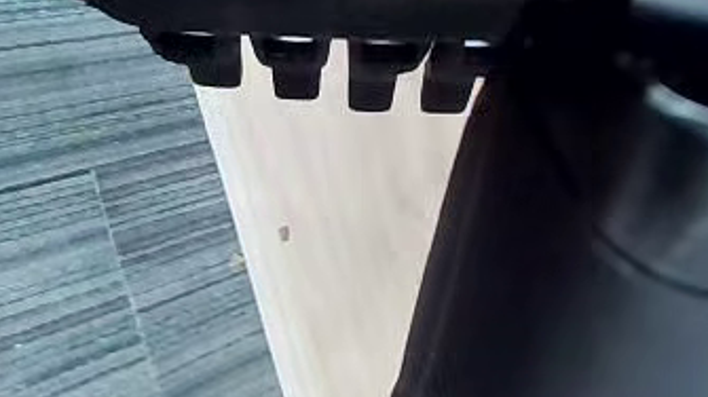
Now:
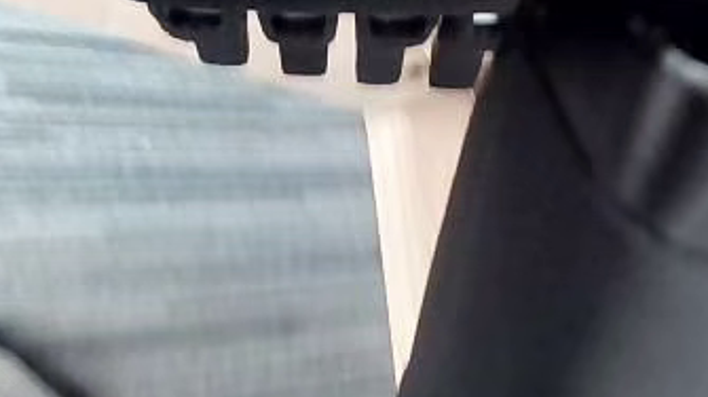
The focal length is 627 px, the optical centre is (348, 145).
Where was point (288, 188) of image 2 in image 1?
out of view
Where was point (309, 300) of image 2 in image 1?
[110, 71]
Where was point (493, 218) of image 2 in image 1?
on the gripper
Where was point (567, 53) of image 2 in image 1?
on the gripper
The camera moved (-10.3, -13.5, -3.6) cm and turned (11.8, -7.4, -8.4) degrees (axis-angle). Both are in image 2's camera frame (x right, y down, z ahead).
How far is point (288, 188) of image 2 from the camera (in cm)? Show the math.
Match in image 1: out of view, so can't triangulate
Depth by eye ≈ 67.6 cm
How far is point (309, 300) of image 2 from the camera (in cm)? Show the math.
Match in image 1: (110, 71)
Lens distortion: small
With the camera's turn undone = (110, 71) rotated by (-11.8, 7.4, 8.4) degrees = (204, 174)
Disparity in y = 174 − 300 = -126 px
Pixels from centre = 174 − 145 = 29 px
Depth = (focal length × move down − pixels from centre × move ahead) / disparity = (627 × (-13.5) − 29 × (-3.6)) / (-126) = (-8464.5 − (-104.4)) / (-126) = -8360.1 / (-126) = 66.4 cm
